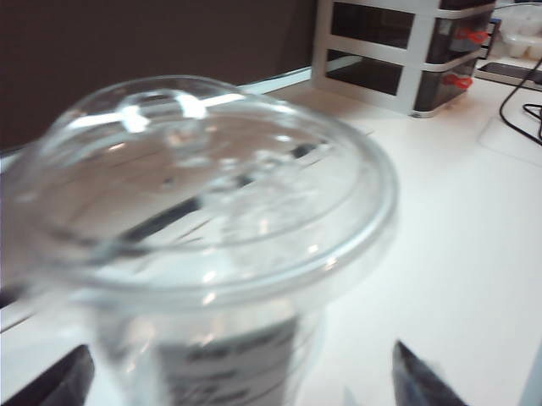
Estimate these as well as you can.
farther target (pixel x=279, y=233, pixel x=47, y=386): pixel x=279, y=233
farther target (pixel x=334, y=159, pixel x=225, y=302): pixel x=334, y=159
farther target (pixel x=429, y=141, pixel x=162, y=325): pixel x=429, y=141
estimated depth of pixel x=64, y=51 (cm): 28.0
